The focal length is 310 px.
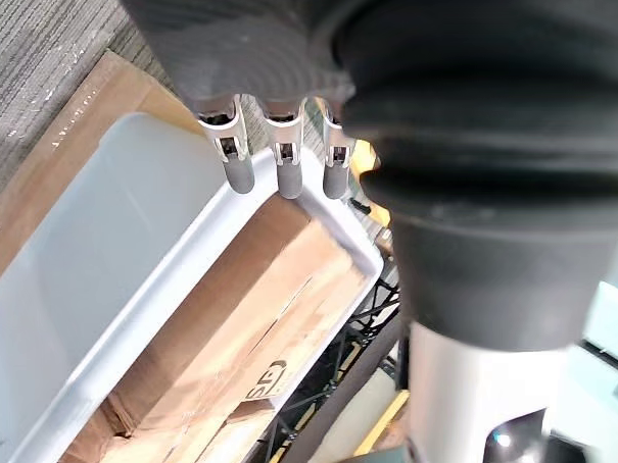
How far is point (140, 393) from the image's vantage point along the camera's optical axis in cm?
26.6

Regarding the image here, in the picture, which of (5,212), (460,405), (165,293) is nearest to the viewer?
(460,405)

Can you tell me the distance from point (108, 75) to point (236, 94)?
505 mm

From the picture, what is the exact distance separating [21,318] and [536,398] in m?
0.418

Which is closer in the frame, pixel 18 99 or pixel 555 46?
pixel 555 46

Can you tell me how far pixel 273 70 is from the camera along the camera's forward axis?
0.244ft

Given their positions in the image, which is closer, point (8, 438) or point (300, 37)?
point (300, 37)

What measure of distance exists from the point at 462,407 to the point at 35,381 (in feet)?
1.076

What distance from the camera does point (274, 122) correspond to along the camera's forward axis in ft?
0.387

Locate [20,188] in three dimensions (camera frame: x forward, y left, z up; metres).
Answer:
(0.448, 0.400, 0.060)

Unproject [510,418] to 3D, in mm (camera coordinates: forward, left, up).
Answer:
(62, -43, -40)

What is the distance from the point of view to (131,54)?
48.7 centimetres

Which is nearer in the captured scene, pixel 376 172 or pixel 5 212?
pixel 376 172

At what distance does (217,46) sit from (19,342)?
36.8 cm

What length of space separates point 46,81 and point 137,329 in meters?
0.482

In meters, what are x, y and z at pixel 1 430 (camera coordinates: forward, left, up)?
(0.250, 0.251, -0.163)

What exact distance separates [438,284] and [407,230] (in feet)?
0.041

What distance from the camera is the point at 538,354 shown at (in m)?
0.056

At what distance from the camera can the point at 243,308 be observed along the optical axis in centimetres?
27.4

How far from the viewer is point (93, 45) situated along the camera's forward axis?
50.5 centimetres

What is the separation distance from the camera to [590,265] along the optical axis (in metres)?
0.051

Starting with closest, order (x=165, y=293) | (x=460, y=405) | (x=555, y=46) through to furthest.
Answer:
(x=555, y=46)
(x=460, y=405)
(x=165, y=293)

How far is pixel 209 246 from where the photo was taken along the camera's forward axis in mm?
238
